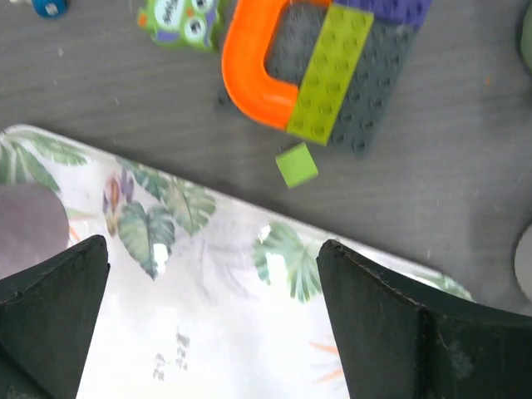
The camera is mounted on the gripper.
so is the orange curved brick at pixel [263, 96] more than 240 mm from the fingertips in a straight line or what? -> nope
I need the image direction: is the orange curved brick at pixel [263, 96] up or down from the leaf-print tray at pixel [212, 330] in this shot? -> up
